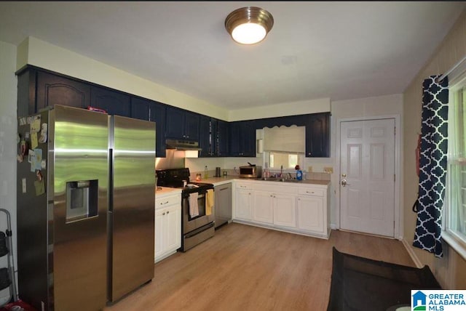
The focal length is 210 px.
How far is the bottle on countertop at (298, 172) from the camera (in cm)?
405.9
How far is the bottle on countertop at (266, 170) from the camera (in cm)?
451.2
